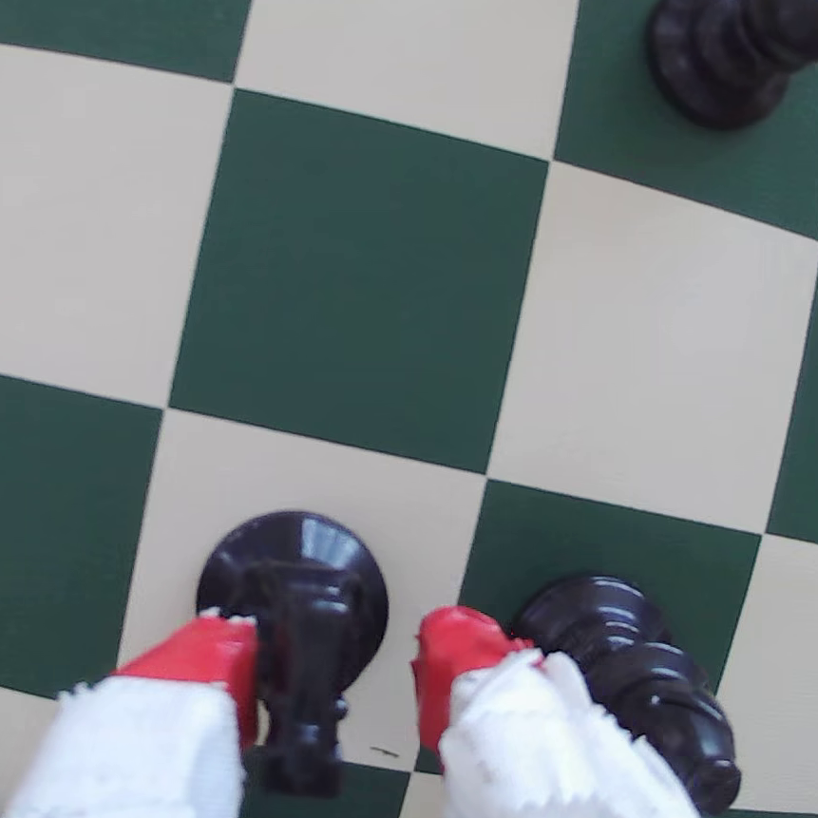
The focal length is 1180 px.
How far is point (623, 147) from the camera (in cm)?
13.0
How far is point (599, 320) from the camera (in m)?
0.132
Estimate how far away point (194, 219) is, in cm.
12.8
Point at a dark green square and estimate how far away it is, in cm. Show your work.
Position in the image: (359, 278)
Endpoints: (201, 247), (518, 315)
Apparent size = sqrt((518 - 201)^2 + (315 - 247)^2) = 324 px
Actual size ≈ 3.6 cm
Depth = focal length * actual size / apparent size = 1180 * 3.6 / 324 = 13.1 cm
